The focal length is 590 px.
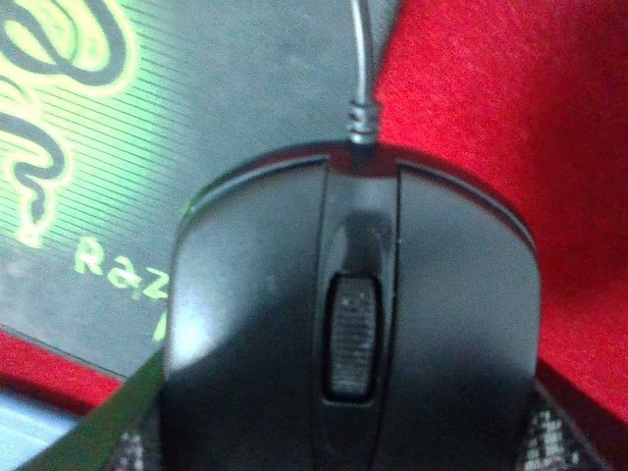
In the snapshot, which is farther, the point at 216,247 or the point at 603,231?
the point at 603,231

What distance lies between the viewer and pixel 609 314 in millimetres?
211

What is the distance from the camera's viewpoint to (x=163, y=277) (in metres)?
0.248

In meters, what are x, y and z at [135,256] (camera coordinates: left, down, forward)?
(0.073, 0.007, 0.247)

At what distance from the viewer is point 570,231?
20.2 cm

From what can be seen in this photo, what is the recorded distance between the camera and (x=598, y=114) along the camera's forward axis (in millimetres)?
184

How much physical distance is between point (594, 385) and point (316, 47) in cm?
16.1

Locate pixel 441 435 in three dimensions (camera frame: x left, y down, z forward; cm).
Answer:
(-2.0, 3.0, 9.0)

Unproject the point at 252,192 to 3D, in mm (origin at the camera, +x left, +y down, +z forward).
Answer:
(9, -7, 88)

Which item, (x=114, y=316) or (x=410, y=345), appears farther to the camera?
(x=114, y=316)

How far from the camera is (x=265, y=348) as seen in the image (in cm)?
8.8

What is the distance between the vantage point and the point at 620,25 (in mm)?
172

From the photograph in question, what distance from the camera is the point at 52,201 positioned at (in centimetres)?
24.4

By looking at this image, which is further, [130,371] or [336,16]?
[130,371]

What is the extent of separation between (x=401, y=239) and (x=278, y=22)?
13.0 cm

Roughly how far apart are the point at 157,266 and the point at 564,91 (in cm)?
16.5

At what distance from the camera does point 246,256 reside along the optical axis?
87mm

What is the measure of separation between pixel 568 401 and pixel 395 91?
13.1cm

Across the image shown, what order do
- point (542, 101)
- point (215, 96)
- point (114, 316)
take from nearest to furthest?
point (542, 101), point (215, 96), point (114, 316)

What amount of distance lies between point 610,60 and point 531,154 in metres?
0.035

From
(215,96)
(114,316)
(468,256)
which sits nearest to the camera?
(468,256)

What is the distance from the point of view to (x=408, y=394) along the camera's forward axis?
89mm
